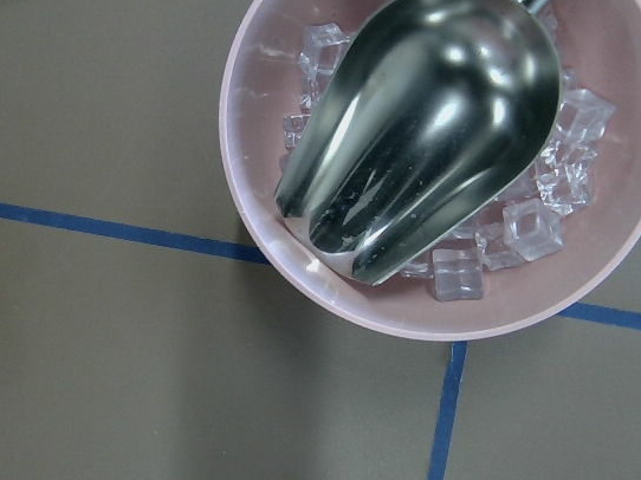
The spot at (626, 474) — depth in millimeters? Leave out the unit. 335
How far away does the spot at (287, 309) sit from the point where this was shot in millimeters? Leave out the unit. 347
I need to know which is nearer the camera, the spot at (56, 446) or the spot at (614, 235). spot at (614, 235)
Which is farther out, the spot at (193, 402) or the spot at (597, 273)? spot at (193, 402)
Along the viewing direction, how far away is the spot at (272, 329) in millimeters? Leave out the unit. 347
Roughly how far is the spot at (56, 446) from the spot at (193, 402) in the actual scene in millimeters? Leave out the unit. 98
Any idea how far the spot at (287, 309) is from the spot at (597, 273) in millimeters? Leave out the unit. 178
